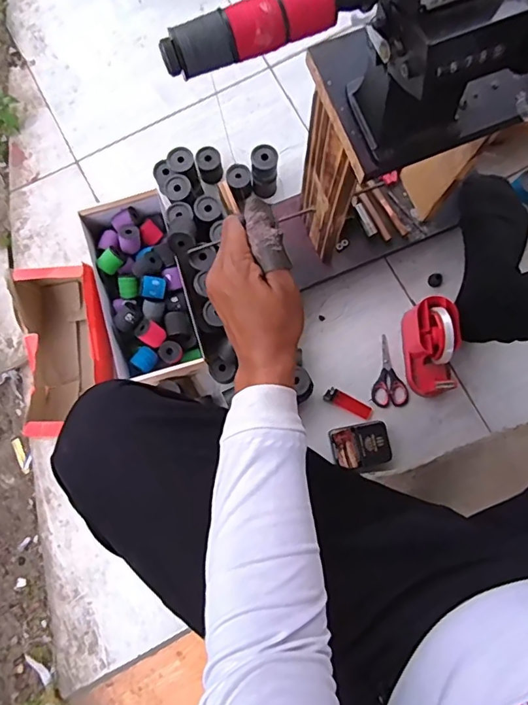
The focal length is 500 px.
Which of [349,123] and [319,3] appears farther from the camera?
[349,123]

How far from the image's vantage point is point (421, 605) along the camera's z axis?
47.3 cm

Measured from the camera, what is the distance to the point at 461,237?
82.1 cm

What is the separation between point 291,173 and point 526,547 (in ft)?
2.246

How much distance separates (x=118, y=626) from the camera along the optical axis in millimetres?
780

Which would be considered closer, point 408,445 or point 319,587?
point 319,587

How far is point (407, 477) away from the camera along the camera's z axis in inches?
29.77

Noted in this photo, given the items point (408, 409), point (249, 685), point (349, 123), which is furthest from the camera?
point (408, 409)

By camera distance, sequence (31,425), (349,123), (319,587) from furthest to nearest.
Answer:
1. (31,425)
2. (349,123)
3. (319,587)

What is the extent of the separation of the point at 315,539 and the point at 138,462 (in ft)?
0.564

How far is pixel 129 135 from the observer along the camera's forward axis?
36.36 inches

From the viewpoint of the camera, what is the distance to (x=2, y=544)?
2.736 ft

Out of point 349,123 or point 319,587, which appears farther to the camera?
point 349,123

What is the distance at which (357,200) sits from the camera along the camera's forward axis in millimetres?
806

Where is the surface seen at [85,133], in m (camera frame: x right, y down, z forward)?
(-0.328, -0.402, 0.911)

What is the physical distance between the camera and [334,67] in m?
0.500

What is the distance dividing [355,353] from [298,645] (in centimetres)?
54.7

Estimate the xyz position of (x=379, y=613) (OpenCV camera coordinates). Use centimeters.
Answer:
(10.8, 24.3, 46.3)

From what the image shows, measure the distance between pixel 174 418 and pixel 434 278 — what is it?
0.579m

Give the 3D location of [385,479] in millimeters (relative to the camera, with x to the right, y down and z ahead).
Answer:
(180, 189, 738)

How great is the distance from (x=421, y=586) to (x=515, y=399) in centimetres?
46.5

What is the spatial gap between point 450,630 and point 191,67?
1.491 ft

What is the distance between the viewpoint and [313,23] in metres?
0.329
